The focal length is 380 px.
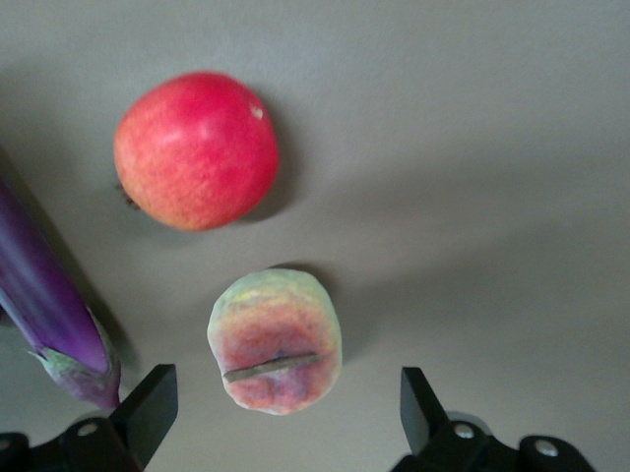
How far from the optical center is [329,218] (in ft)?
0.768

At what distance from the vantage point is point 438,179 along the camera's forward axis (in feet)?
0.737

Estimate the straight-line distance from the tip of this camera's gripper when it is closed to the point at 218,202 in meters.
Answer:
0.083

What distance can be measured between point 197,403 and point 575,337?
26.1 centimetres

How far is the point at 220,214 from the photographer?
179 millimetres

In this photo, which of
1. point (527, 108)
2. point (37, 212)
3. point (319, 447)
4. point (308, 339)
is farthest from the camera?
point (319, 447)

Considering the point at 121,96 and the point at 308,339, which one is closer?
the point at 308,339

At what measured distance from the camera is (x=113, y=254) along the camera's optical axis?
24.8 cm

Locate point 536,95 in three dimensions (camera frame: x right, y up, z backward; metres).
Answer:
(0.122, 0.079, -0.210)

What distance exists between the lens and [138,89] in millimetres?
221

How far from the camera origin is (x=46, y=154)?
234 millimetres

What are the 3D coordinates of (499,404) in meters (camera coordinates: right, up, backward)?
(0.125, -0.115, -0.259)

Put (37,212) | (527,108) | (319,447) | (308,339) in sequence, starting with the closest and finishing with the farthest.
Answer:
1. (308,339)
2. (527,108)
3. (37,212)
4. (319,447)

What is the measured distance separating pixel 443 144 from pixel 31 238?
0.806 feet

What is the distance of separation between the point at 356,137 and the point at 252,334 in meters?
0.124

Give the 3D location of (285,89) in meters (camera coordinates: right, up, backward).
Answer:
(-0.018, 0.084, -0.217)

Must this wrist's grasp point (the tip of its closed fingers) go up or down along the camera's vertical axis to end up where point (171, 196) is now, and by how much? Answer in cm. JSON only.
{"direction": "up", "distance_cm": 7.8}

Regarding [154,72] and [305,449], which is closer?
[154,72]

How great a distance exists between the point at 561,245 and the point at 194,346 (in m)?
0.245

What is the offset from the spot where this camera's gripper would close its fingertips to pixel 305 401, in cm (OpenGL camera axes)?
(0.5, -2.5, -3.3)

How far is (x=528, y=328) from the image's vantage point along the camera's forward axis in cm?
24.4

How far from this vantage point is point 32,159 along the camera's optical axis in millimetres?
235

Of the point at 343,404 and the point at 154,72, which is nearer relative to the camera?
the point at 154,72

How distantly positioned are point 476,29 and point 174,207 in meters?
0.183

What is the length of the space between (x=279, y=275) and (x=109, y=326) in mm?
141

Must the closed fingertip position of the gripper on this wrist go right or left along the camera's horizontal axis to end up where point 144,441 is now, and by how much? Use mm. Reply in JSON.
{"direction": "left", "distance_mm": 45}

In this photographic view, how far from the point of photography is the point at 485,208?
0.227 m
